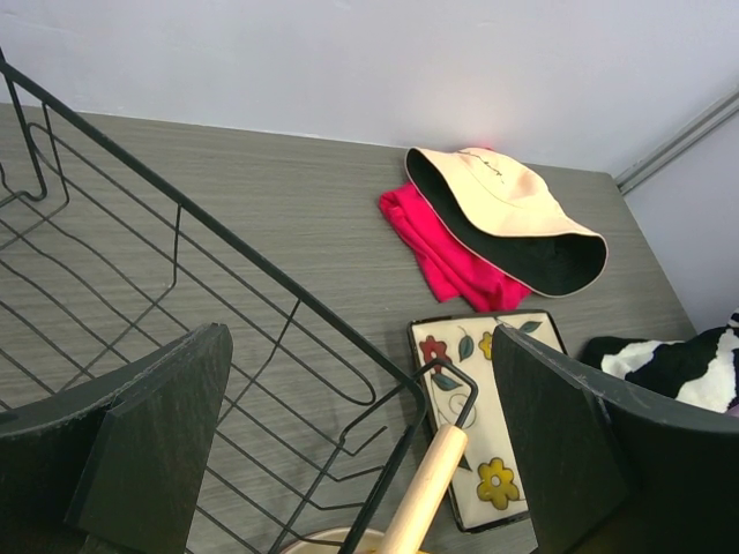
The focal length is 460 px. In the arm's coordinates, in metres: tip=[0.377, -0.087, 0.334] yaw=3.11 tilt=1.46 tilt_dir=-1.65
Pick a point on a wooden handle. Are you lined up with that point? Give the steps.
Wooden handle: pixel (417, 510)
Spot straight below the gripper: (235, 480)
Gap right in the image ~ 0.072 m
Gap up in the image ~ -0.041 m
Image right, in the arm's axes = (cos(yaw), sin(yaw)) = (cos(3.11), sin(3.11)) = (-1.000, 0.032)
Image up, in the arm's axes = (-sin(yaw), cos(yaw)) = (-0.032, -1.000)
Move = gap right * image right + gap up * image up = 0.072 * (-1.000, 0.032) + (-0.041) * (-0.032, -1.000) = (-0.071, 0.043) m
Goal = tip + move = (0.377, -0.087) + (-0.071, 0.043) = (0.306, -0.044) m
Distance to move = sqrt((-0.071)**2 + 0.043**2) = 0.083 m
Lined up (within 0.02 m)? 0.083 >= 0.02, so no
